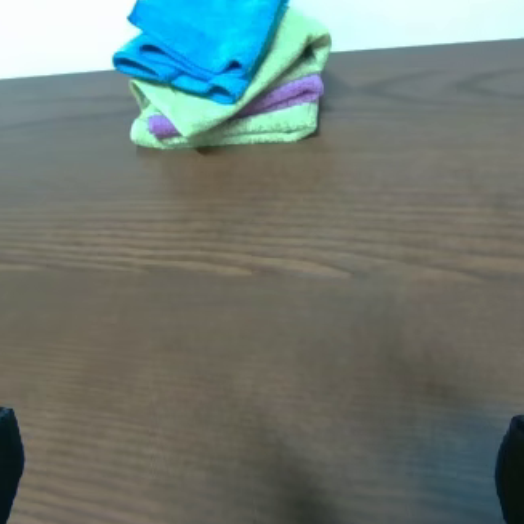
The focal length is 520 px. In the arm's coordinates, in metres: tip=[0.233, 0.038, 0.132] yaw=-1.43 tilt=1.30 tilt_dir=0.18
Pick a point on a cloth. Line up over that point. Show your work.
Cloth: at (207, 15)
Where the gripper would land: below the image
Gap right in the image ≈ -0.049 m
Gap up in the image ≈ 0.405 m
Image right, in the arm's axes = (cos(yaw), sin(yaw)) = (cos(-1.43), sin(-1.43)) = (0.140, -0.990)
Image up, in the arm's axes = (-sin(yaw), cos(yaw)) = (0.990, 0.140)
Move = gap right × image right + gap up × image up = -0.049 × (0.140, -0.990) + 0.405 × (0.990, 0.140) = (0.394, 0.105) m
Target = tip + move = (0.233, 0.038) + (0.394, 0.105) = (0.627, 0.143) m
Distance to move = √(0.394² + 0.105²) = 0.408 m
Lined up to begin with (within 0.02 m)? 0.408 ≥ 0.02, so no
